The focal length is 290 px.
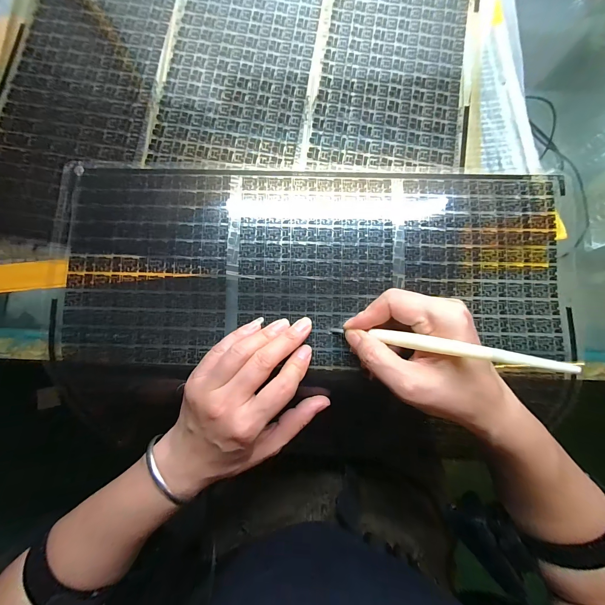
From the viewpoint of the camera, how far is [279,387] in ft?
0.67

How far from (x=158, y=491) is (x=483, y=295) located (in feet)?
1.00

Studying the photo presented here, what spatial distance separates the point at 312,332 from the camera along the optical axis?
246mm

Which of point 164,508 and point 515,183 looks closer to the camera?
point 164,508

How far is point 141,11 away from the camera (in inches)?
11.24

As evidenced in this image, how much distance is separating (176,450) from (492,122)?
1.310 ft

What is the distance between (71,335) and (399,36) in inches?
15.96

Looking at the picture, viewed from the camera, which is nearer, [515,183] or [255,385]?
[255,385]

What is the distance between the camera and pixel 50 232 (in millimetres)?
251

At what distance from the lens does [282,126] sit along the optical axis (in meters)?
0.27

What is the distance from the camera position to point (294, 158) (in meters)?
0.26

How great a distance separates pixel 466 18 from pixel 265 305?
0.34 metres

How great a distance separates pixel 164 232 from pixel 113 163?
0.08 metres

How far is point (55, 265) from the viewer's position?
0.809ft

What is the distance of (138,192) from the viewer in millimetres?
258

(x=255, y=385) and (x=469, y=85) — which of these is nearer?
(x=255, y=385)

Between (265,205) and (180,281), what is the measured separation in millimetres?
97

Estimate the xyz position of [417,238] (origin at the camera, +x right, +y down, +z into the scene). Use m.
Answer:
(0.099, -0.055, 0.253)

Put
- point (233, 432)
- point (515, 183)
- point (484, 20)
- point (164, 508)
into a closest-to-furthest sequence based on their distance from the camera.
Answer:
point (233, 432), point (164, 508), point (515, 183), point (484, 20)

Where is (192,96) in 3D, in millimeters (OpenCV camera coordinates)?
(-102, -189, 271)

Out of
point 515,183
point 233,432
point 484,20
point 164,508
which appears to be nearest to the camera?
point 233,432

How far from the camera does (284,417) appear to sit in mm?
248

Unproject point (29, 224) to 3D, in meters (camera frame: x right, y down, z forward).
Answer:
(-0.233, -0.066, 0.252)
